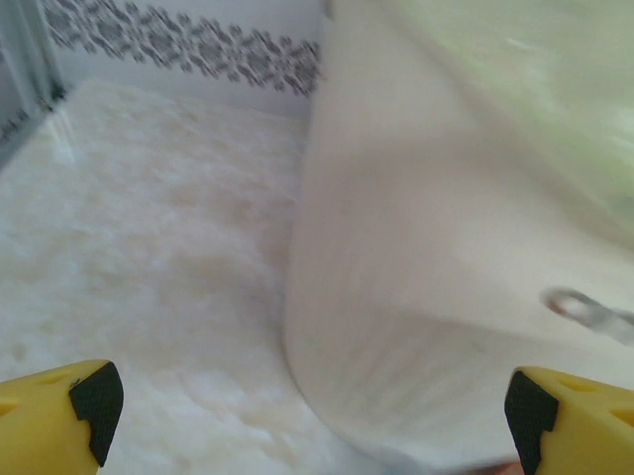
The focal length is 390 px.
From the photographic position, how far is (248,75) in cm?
49.5

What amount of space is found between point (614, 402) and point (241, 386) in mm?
263

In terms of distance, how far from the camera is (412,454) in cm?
25.0

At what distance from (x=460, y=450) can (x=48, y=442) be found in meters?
0.229

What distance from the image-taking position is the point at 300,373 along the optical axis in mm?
283

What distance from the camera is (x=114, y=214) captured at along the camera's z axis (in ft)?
1.240

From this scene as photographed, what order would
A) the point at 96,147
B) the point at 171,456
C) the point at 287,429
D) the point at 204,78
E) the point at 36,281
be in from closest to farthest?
the point at 171,456
the point at 287,429
the point at 36,281
the point at 96,147
the point at 204,78

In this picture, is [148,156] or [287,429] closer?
[287,429]

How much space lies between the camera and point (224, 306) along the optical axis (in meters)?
0.337

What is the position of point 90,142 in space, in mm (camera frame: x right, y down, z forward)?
(-248, -110, 435)

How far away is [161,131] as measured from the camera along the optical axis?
0.471 metres

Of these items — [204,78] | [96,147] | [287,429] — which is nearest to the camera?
[287,429]

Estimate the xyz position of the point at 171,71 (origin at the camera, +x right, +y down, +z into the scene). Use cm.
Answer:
(-17.8, -21.7, 49.7)

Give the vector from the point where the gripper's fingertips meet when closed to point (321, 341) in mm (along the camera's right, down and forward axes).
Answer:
(6, 25, 134)

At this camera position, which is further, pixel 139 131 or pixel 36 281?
pixel 139 131

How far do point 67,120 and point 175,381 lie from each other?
34.8cm

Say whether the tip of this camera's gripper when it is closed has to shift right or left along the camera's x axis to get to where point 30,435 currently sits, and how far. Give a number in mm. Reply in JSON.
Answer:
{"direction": "left", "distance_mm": 49}

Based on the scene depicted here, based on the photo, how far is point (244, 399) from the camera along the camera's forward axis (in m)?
0.291

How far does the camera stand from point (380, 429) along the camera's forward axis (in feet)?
0.772

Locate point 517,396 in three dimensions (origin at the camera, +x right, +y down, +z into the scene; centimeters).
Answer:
(4.8, 3.6, 9.0)

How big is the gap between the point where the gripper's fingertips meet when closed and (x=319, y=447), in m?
0.218

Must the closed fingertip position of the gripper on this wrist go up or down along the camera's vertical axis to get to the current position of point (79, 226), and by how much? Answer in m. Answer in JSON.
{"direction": "up", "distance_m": 0.048}

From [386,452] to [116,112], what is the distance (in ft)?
1.552

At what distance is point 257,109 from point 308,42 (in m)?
0.115

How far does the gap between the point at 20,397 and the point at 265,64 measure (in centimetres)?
48.1

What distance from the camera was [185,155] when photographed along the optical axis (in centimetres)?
44.9
